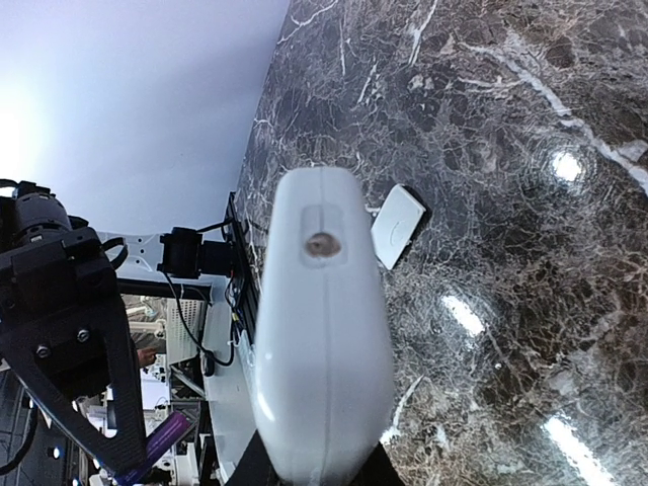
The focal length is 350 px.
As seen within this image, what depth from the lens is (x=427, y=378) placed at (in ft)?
0.597

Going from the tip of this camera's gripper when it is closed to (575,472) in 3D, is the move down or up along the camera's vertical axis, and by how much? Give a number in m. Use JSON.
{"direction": "down", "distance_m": 0.041}

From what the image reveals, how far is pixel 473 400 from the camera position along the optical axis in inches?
5.90

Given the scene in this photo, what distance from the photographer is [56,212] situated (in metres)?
0.192

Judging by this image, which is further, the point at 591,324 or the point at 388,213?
the point at 388,213

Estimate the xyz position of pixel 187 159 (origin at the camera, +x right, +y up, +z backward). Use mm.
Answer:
(-274, 183, -705)

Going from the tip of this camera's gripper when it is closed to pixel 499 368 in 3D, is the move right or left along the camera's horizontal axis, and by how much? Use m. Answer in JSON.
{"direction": "right", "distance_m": 0.087}

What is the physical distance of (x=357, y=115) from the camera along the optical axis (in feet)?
0.938

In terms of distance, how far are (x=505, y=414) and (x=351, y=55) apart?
1.058ft

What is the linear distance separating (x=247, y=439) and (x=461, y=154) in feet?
1.658

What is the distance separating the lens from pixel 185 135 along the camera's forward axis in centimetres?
67.3

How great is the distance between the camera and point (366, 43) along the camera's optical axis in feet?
0.933

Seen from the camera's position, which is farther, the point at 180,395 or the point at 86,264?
the point at 180,395

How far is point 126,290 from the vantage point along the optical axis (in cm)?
79.9

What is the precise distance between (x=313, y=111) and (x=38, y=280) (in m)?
0.333

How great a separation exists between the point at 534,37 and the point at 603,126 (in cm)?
6.3

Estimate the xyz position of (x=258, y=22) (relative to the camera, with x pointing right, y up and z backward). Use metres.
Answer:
(-0.110, 0.436, -0.586)

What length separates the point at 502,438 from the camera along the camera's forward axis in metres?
0.129

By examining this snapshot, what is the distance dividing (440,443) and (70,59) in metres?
0.814

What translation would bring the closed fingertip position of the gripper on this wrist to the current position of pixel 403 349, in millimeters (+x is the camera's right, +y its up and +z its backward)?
(55, -14, -112)

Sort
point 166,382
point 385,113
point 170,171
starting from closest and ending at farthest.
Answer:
point 385,113, point 170,171, point 166,382

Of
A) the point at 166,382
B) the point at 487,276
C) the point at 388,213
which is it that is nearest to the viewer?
the point at 487,276

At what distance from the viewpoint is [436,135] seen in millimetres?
197

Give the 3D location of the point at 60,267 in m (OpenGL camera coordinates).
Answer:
(-0.114, -0.011, -0.127)

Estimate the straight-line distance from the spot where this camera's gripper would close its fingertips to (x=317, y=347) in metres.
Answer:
0.059

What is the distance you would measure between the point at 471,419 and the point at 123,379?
6.50 inches

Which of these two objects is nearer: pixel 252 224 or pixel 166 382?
pixel 252 224
